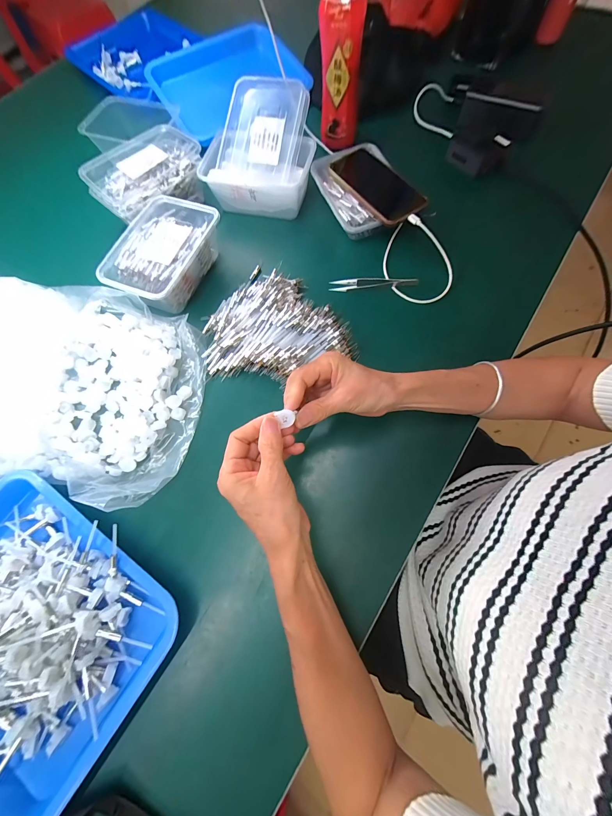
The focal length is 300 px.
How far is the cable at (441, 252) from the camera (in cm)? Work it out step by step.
Opposite edges: (392, 233), (445, 296)
Actual size ≈ 11.8 cm
Apparent size = √((445 - 392)² + (296 - 233)²) = 82 px
Distance from the camera = focal length · actual size / apparent size = 300 · 11.8 / 82 = 43.2 cm
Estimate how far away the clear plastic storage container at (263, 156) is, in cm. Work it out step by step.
Opposite edges: (256, 76), (256, 216)
Actual size ≈ 22.8 cm
Apparent size = 216 - 76 = 140 px
Distance from the camera = focal length · actual size / apparent size = 300 · 22.8 / 140 = 48.9 cm
